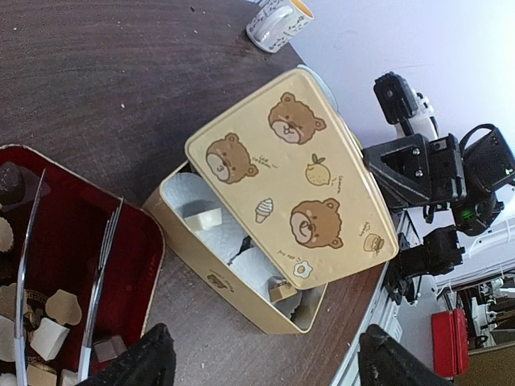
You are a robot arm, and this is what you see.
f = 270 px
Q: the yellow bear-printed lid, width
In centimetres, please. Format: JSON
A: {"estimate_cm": 11.2}
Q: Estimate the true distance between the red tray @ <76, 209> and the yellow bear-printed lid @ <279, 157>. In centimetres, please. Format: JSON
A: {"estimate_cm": 16.8}
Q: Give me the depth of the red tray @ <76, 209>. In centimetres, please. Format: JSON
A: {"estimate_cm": 18.3}
